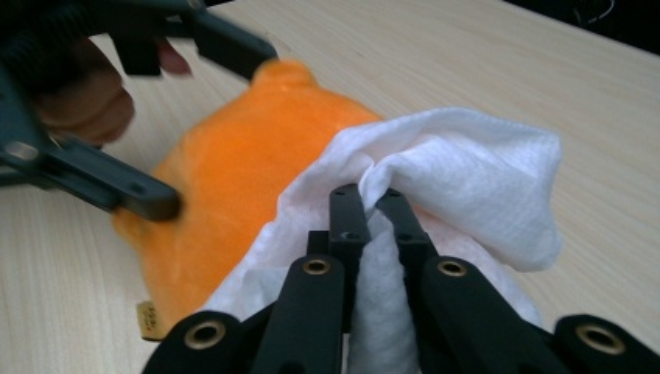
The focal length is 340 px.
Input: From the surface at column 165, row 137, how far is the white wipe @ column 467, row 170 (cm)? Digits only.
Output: 25.4
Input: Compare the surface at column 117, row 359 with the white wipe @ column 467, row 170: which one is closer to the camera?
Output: white wipe @ column 467, row 170
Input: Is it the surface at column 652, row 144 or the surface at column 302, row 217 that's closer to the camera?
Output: surface at column 302, row 217
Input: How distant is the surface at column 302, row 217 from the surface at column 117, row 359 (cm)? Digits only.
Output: 13.7
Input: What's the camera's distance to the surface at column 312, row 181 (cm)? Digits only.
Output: 10.1
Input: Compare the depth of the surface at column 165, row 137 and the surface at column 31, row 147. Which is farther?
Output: surface at column 165, row 137
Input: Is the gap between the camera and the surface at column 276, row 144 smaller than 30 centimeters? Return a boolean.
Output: True
